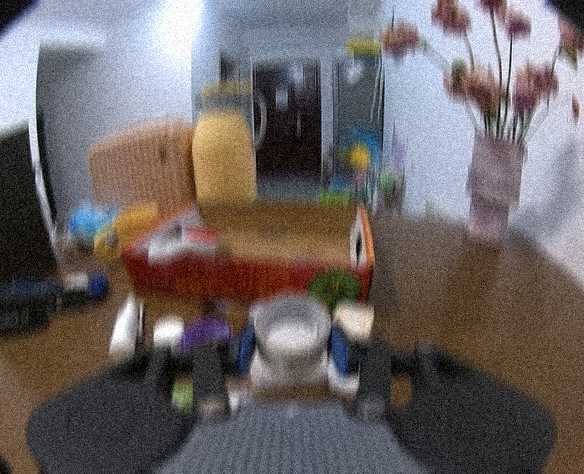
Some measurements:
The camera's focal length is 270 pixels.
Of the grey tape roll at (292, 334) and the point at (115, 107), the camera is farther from the point at (115, 107).
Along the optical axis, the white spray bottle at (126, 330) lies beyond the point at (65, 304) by 116 mm.
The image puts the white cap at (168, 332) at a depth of 263 mm.
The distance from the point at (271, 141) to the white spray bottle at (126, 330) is 4633 mm.
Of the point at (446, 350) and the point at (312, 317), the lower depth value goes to the point at (312, 317).
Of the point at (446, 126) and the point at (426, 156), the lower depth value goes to the point at (446, 126).
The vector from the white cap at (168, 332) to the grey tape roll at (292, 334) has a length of 180 mm.
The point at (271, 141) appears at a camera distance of 4339 mm.
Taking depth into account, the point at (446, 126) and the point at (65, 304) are 1499 mm apart.
